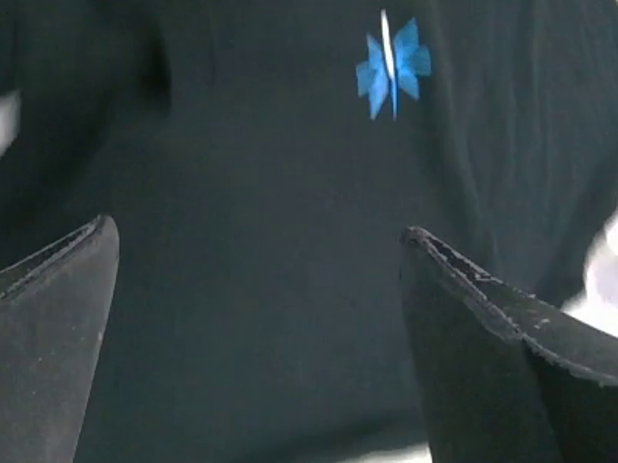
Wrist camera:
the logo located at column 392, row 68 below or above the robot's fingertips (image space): Above
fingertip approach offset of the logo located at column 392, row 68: 20.1 cm
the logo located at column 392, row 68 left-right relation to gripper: Right
